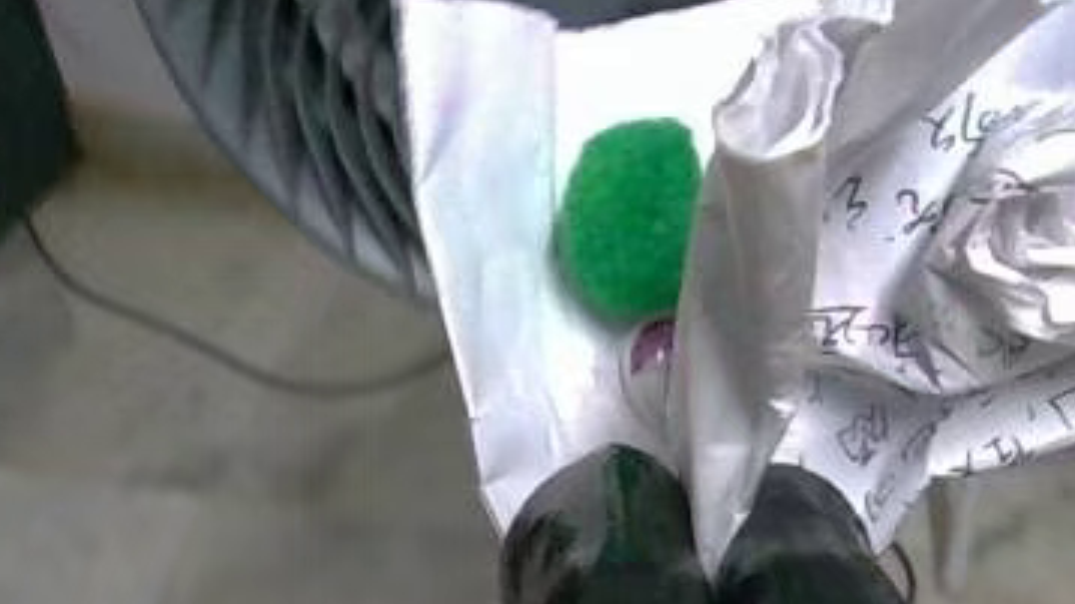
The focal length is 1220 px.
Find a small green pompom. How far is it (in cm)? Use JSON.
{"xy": [626, 199], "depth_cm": 11.7}
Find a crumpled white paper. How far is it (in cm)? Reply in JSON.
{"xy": [974, 193], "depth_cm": 10.5}
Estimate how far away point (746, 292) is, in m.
0.091
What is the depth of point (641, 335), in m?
0.119
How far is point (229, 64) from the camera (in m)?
0.375
